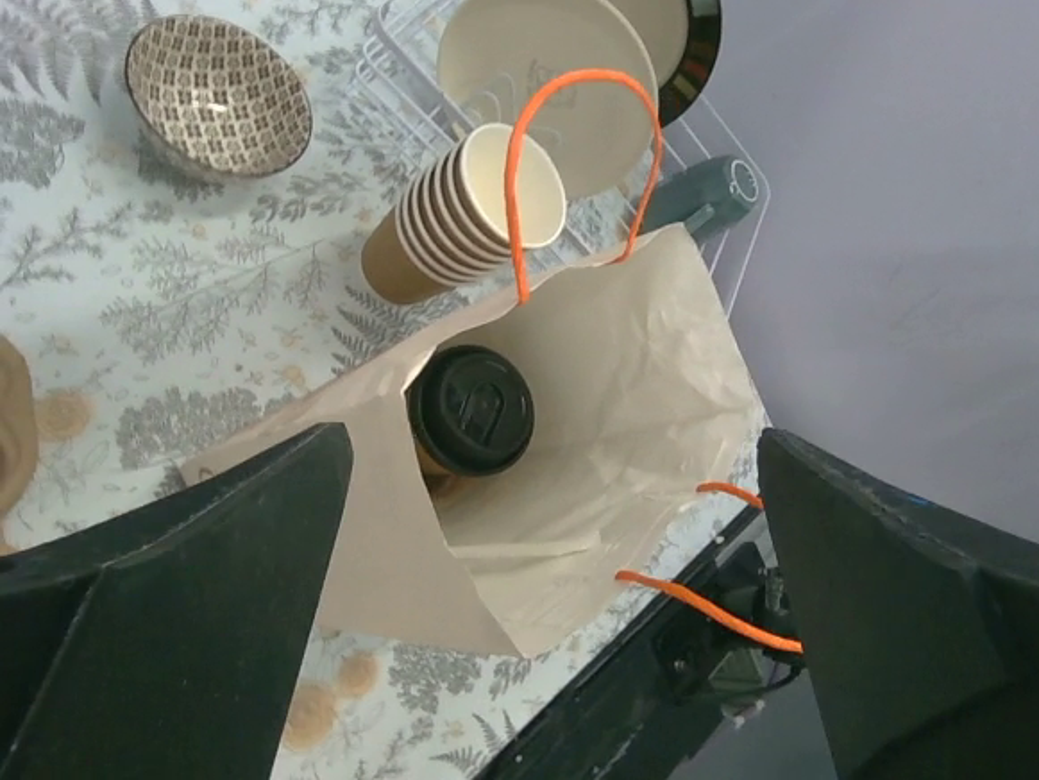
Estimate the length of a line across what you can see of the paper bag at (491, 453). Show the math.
Actual span ≈ 13.8 cm
Edge pixels: (423, 331), (586, 622)
Span in the image = √((586 − 423)² + (622 − 331)²) = 334 px
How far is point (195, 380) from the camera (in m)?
0.460
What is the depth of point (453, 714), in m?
0.514
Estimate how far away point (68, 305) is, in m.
0.424
